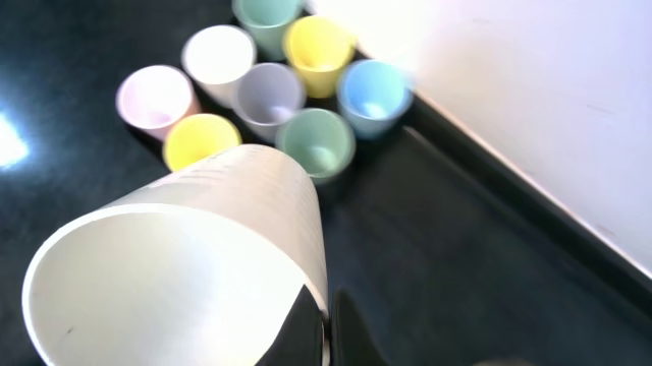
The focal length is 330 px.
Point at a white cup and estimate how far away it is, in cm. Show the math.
Location: (218, 55)
Edge pixels: (202, 87), (234, 27)
Apparent size = sqrt((234 - 202)^2 + (87 - 27)^2) = 68 px
True size: about 7.9 cm
Depth = focal length * true size / apparent size = 330 * 7.9 / 68 = 38.3 cm
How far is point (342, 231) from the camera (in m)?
0.412
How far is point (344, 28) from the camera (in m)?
0.383
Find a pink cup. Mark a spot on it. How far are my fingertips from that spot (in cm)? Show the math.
Where the fingertips would meet: pixel (325, 304), depth: about 9.7 cm
Pink cup: pixel (155, 98), depth: about 38.0 cm
Ahead = object depth - fingertip depth = 38.0 - 9.7 = 28.3 cm
Right of the fingertips: about -19.3 cm
Down from the fingertips: about -13.6 cm
Distance = sqrt(ahead^2 + right^2 + down^2) = sqrt(28.3^2 + (-19.3)^2 + (-13.6)^2) = 36.9 cm
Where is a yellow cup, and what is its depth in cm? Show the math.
Location: (318, 44)
Edge pixels: (284, 39), (343, 70)
Apparent size = sqrt((343 - 284)^2 + (70 - 39)^2) = 67 px
True size: about 7.5 cm
Depth = focal length * true size / apparent size = 330 * 7.5 / 67 = 36.9 cm
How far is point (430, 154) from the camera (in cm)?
43.7
